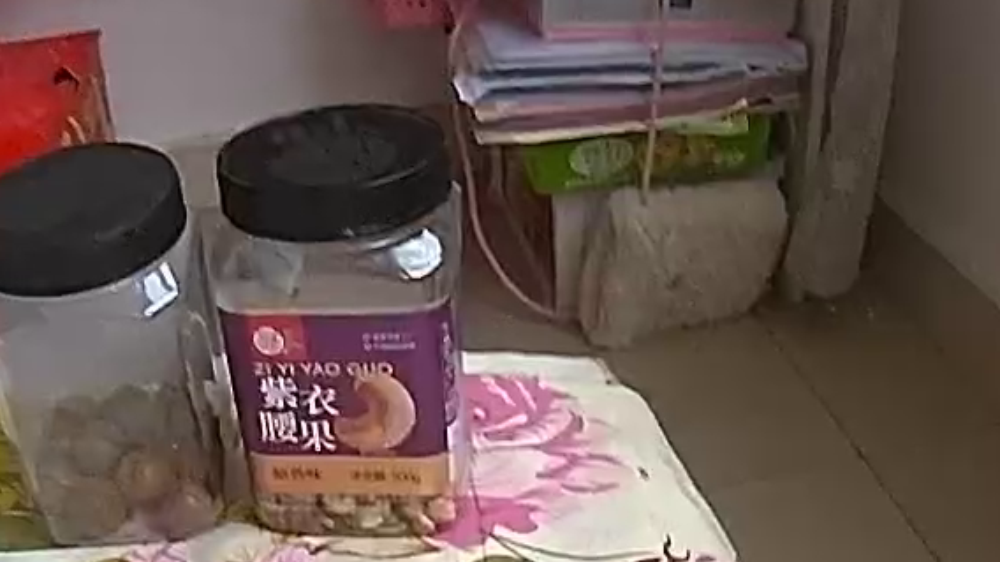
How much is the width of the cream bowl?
This image doesn't seem to have a cream bowl in it.
From this photo, how wide is the purple-label jar?
Around 9.4 cm.
